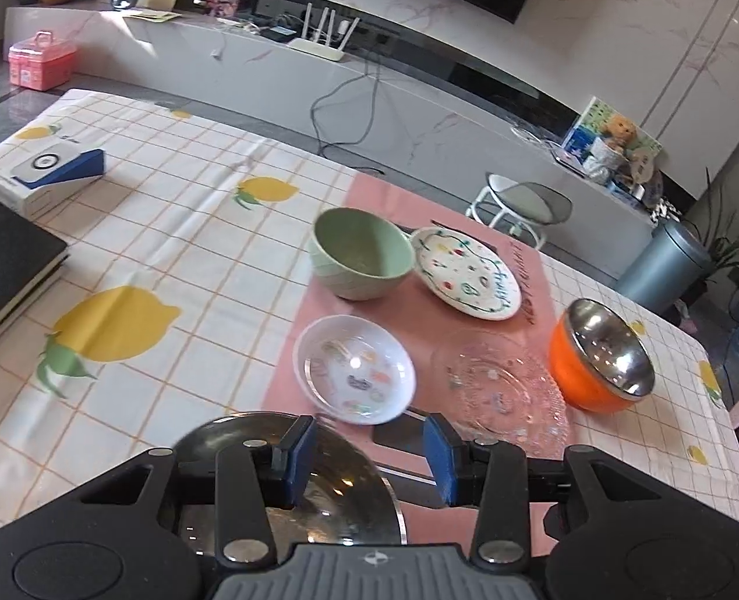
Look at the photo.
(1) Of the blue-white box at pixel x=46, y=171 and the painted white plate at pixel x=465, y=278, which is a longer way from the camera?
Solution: The more distant is the painted white plate.
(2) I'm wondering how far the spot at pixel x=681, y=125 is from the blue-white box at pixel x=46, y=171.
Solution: About 207.7 cm.
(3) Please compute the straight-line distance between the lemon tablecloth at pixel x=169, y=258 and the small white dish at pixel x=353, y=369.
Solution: They're about 19.2 cm apart.
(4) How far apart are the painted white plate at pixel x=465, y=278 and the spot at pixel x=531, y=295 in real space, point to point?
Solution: approx 10.6 cm
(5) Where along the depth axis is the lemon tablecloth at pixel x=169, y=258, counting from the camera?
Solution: 35.9 cm or so.
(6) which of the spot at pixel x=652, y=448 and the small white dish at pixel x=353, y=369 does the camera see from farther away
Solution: That's the spot at pixel x=652, y=448.
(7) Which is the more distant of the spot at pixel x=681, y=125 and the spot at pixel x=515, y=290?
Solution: The spot at pixel x=681, y=125, by depth.
